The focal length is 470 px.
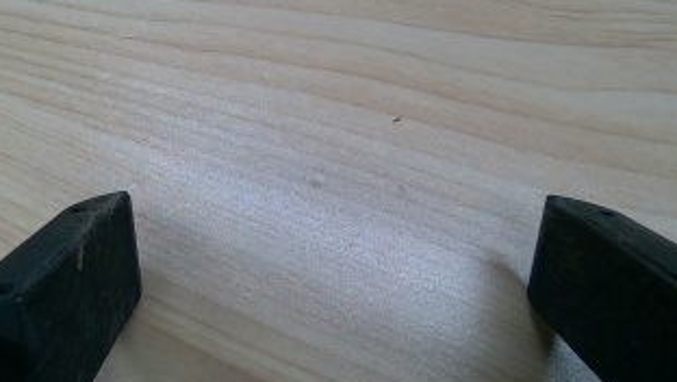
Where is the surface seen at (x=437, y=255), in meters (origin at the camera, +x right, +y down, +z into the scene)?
(0.021, 0.014, 0.106)

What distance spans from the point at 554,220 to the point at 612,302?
0.018 metres

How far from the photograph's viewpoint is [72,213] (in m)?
0.070

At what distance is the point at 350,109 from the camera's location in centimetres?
12.2

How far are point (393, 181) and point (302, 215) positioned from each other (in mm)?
23

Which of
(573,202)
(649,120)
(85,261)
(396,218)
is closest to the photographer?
(85,261)

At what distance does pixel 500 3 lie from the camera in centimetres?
14.6

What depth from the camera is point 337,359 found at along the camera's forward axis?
0.305 feet

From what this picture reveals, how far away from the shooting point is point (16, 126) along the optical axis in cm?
11.1

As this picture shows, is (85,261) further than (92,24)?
No

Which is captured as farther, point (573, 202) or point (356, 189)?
point (356, 189)

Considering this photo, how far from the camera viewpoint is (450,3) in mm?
144

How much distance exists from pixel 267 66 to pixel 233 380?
0.263 feet

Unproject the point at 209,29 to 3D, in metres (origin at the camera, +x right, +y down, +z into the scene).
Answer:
(-0.037, -0.046, 0.132)

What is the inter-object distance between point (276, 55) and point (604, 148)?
3.44 inches

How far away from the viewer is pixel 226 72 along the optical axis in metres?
0.125

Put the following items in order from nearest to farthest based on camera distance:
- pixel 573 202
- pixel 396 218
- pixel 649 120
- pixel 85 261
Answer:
pixel 85 261 < pixel 573 202 < pixel 396 218 < pixel 649 120

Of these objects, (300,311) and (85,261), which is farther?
(300,311)

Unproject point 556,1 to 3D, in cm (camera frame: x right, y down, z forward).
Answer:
(6.5, -5.7, 14.8)

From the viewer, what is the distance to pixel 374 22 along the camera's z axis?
0.138 m

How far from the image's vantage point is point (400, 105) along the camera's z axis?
0.409 feet

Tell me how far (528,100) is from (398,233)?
5.4 cm

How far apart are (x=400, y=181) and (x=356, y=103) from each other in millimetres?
25
